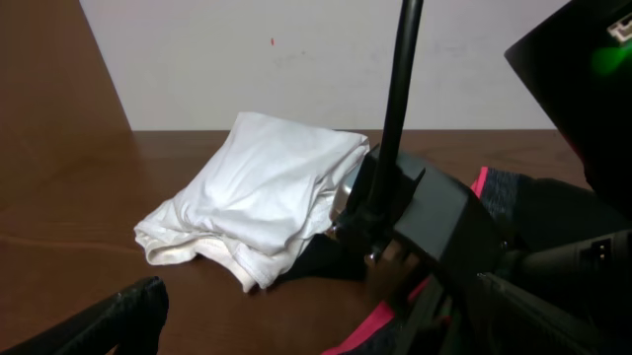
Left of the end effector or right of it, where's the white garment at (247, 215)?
left
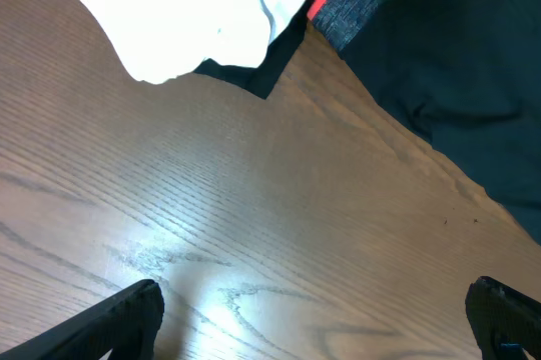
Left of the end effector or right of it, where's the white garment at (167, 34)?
left
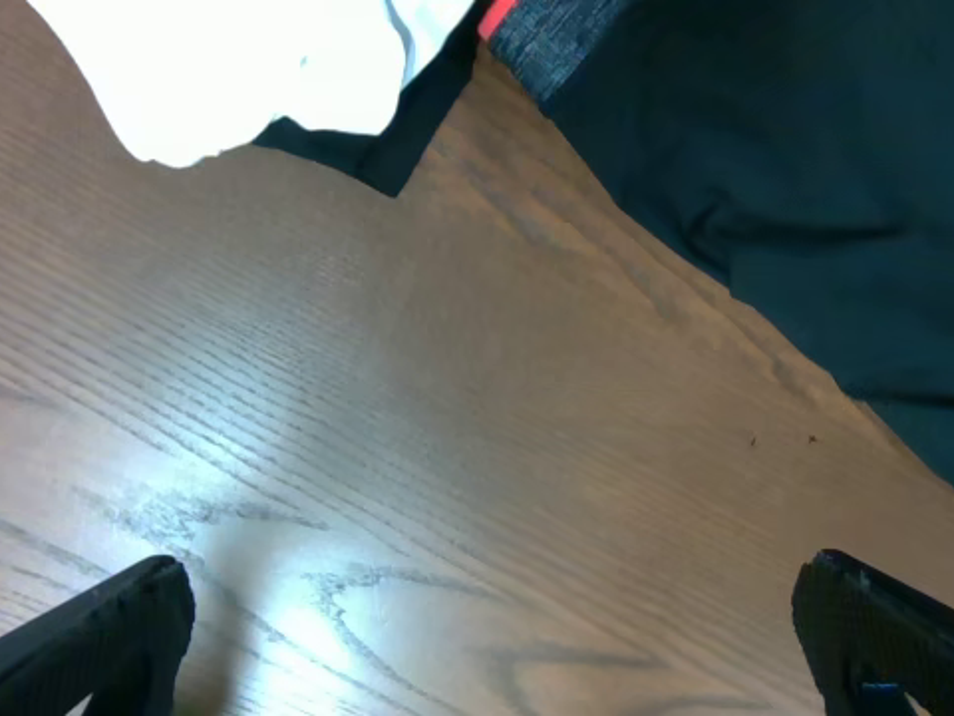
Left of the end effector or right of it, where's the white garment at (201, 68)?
left
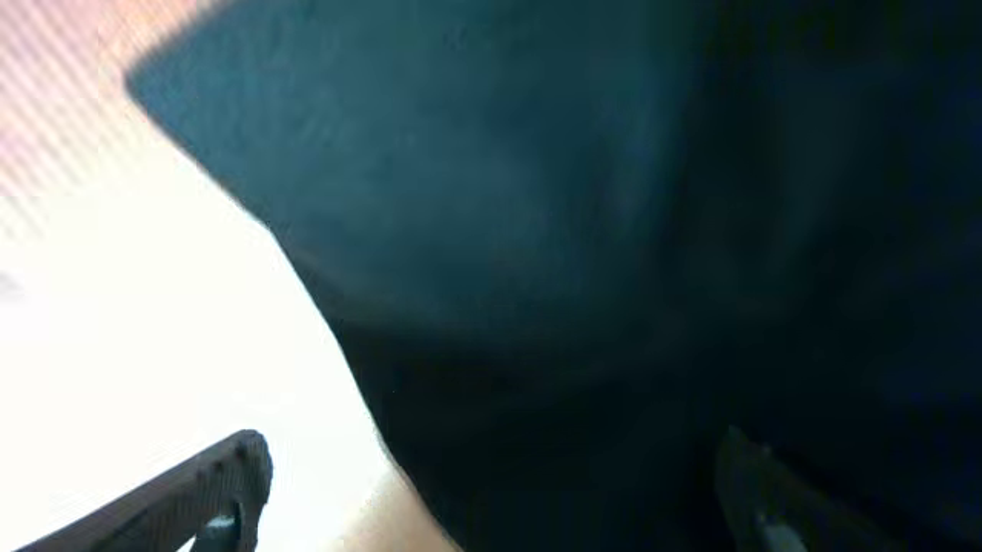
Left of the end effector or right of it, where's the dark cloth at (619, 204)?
right
